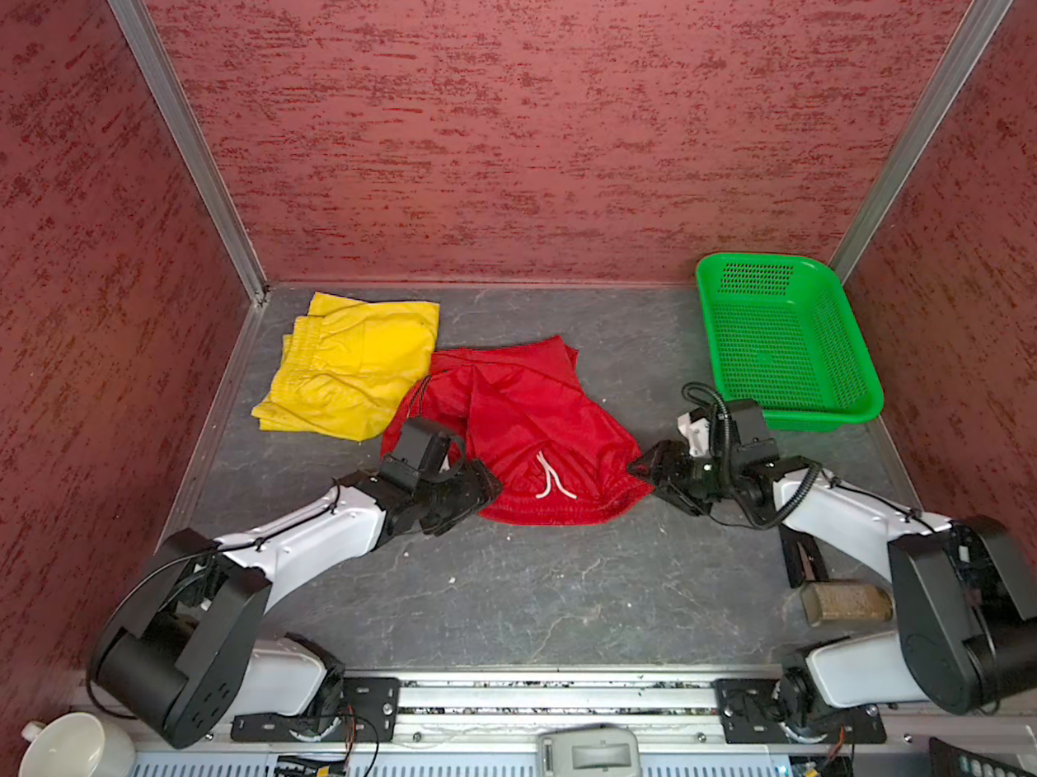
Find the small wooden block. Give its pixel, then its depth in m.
(823, 601), 0.800 m
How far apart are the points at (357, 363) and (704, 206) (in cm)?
70.8
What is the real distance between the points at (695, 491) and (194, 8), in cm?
97.9
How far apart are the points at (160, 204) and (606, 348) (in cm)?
79.7
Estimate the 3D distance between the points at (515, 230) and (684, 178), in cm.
32.5
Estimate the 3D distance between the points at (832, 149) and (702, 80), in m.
0.283
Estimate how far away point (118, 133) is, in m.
0.845
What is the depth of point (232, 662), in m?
0.445
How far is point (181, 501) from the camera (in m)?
0.987
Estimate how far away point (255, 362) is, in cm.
115.7
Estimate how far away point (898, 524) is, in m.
0.503
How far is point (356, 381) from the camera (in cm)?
105.5
